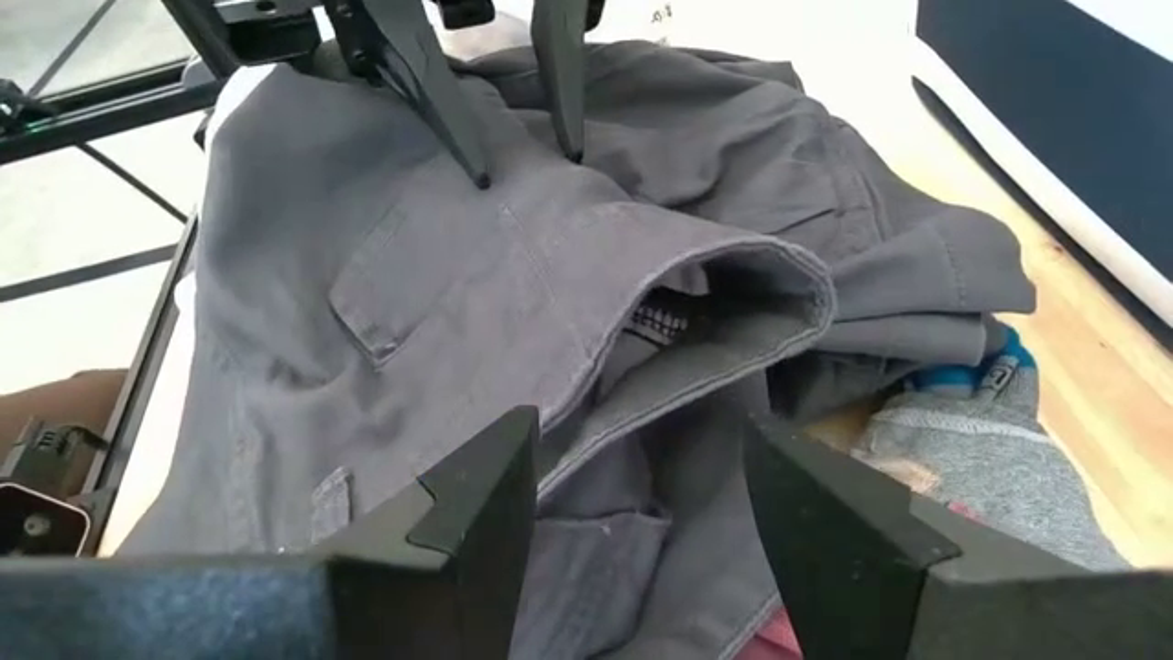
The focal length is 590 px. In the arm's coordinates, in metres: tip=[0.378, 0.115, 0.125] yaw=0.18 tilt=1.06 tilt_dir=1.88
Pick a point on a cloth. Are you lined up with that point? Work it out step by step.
Cloth: at (596, 292)
Spot straight below the gripper: (688, 570)
Gap right in the image ≈ -0.011 m
Gap up in the image ≈ 0.045 m
Image right, in the arm's axes = (cos(yaw), sin(yaw)) = (cos(0.18), sin(0.18)) = (0.984, 0.179)
Image up, in the arm's axes = (-sin(yaw), cos(yaw)) = (-0.179, 0.984)
Move = gap right × image right + gap up × image up = -0.011 × (0.984, 0.179) + 0.045 × (-0.179, 0.984) = (-0.019, 0.042) m
Target = tip + move = (0.378, 0.115) + (-0.019, 0.042) = (0.359, 0.157) m
Length of the move = √((-0.019)² + 0.042²) = 0.046 m
Lined up (within 0.02 m)? 0.046 ≥ 0.02, so no
